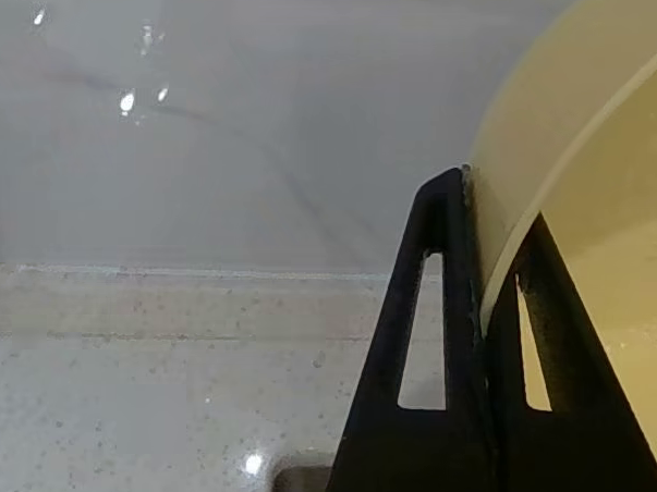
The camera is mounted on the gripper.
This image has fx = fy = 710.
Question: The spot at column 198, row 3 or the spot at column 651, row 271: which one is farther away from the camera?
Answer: spot at column 198, row 3

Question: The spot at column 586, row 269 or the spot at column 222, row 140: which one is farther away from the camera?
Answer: spot at column 222, row 140

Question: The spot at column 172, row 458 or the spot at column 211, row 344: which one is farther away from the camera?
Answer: spot at column 211, row 344

